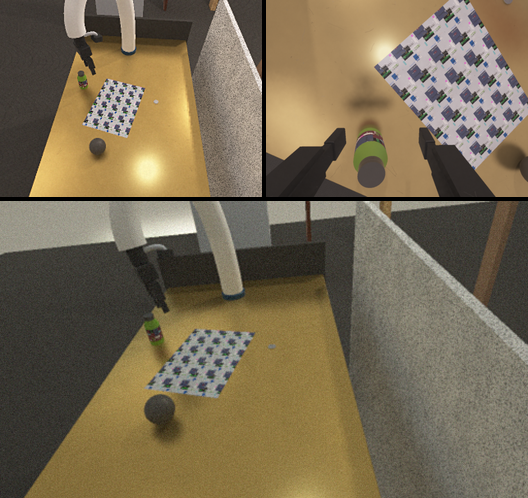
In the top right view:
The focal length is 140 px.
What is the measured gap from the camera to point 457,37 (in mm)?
258

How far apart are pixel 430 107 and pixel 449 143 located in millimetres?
86

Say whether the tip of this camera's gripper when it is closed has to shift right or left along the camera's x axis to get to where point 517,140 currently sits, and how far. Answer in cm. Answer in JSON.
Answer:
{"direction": "right", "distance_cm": 28.8}

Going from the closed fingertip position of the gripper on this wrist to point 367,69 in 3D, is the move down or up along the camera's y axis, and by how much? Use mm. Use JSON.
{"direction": "up", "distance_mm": 85}

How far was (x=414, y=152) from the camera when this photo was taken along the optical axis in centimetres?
26.6

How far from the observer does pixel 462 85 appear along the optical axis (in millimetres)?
271

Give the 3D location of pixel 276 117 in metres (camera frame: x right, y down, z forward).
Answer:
(-0.181, 0.029, 0.212)

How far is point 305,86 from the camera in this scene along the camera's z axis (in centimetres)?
21.5

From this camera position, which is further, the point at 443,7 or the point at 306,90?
the point at 443,7

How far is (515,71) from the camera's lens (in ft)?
0.96

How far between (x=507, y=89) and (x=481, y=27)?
0.459 ft

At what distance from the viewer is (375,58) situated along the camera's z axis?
0.23 meters

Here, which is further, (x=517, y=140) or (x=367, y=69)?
(x=517, y=140)

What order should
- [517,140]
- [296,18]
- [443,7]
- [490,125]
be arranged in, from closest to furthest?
[296,18] → [443,7] → [490,125] → [517,140]

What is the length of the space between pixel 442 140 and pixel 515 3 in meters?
0.30

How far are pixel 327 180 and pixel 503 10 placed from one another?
1242 mm

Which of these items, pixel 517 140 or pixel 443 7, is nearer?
pixel 443 7

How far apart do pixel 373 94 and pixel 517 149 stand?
0.35 metres

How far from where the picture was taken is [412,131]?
0.855 ft

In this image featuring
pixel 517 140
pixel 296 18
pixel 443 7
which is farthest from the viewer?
pixel 517 140

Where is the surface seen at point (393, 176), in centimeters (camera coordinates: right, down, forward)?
(-0.7, 14.6, 26.3)

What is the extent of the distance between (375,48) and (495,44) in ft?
0.78

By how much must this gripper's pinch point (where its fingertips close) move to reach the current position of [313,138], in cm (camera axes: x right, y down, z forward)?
(-12.0, 2.6, 8.2)

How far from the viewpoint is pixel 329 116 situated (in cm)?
22.7

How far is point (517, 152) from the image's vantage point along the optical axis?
321 mm

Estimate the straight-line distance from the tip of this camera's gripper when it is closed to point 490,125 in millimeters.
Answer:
261

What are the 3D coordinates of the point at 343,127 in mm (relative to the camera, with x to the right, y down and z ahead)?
(-90, 48, 234)
